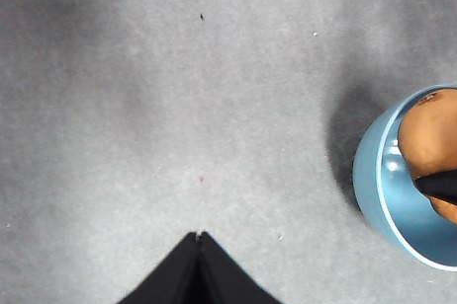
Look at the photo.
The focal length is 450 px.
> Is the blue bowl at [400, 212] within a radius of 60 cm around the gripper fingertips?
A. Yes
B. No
A.
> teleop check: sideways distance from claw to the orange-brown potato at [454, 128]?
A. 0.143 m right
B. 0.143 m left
A.
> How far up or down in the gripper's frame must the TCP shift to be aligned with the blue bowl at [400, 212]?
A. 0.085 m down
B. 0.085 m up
A.
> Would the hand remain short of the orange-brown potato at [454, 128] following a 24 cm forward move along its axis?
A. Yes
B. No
B.
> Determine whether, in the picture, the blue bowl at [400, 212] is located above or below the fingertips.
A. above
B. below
A.
